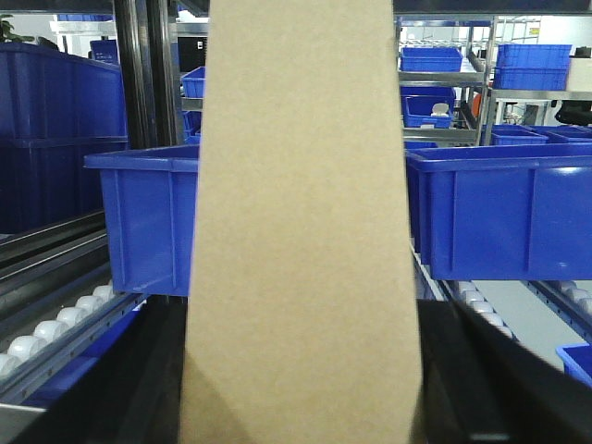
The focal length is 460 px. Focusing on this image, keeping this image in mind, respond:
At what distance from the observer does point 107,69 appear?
1009 mm

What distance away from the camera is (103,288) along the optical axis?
1.976 feet

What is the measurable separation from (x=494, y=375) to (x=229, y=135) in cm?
6.7

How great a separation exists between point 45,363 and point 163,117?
0.597 metres

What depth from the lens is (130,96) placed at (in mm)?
907

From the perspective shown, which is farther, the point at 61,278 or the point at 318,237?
the point at 61,278

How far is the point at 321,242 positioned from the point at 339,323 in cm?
1.6

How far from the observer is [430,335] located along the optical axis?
0.299ft

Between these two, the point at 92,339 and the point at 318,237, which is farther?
the point at 92,339

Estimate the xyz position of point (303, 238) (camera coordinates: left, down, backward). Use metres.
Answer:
(-0.001, 0.006, -0.090)

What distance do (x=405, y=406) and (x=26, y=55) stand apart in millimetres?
883

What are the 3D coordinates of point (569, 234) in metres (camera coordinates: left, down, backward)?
(-0.353, 0.035, -0.604)

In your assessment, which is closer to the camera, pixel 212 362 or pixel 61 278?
pixel 212 362

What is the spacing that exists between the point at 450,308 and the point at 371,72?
0.054m

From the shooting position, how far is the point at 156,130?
954 millimetres

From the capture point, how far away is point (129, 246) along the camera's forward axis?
0.562 meters

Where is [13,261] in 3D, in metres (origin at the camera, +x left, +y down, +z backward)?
(0.372, 0.070, -0.600)

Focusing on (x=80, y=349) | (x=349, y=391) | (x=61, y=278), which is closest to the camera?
(x=349, y=391)

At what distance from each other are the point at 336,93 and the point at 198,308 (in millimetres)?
52

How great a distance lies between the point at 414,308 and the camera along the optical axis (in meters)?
0.089

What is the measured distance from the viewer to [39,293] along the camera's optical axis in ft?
1.905

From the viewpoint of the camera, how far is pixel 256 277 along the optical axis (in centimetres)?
8.9

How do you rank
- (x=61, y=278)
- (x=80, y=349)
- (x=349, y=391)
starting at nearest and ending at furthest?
(x=349, y=391) → (x=80, y=349) → (x=61, y=278)
